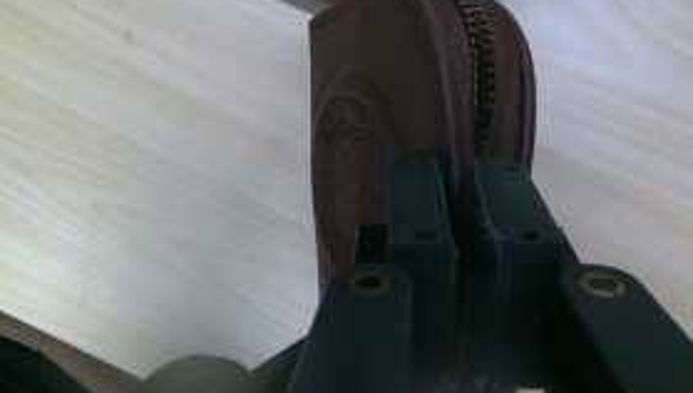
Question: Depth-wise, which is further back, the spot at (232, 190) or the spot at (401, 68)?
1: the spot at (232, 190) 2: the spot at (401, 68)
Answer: 1

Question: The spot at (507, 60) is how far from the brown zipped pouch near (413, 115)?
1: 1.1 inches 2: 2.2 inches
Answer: 1

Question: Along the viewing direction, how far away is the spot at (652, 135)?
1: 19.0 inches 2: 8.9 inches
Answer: 2

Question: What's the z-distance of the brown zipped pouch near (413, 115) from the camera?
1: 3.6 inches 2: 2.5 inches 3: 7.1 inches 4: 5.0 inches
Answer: 4

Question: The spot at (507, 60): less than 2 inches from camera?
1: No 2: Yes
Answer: 1

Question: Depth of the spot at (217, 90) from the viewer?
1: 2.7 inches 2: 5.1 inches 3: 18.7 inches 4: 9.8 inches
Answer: 4

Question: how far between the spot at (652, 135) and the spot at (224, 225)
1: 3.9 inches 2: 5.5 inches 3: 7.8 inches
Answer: 3

